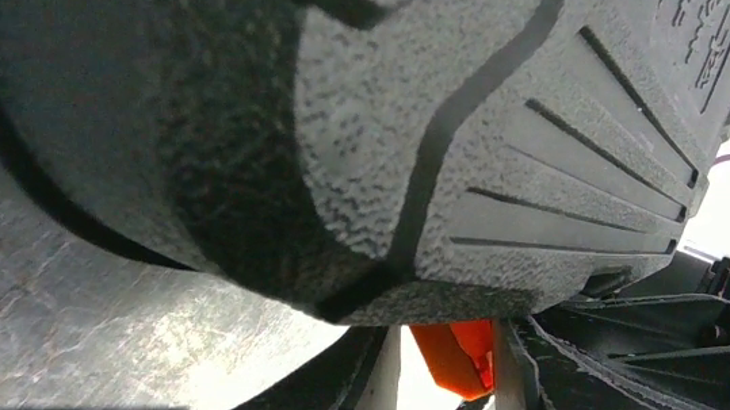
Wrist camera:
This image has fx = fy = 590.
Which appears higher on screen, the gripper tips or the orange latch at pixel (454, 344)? the gripper tips
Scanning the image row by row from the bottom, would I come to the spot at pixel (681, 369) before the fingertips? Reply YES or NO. YES
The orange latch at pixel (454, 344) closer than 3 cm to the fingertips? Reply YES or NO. YES
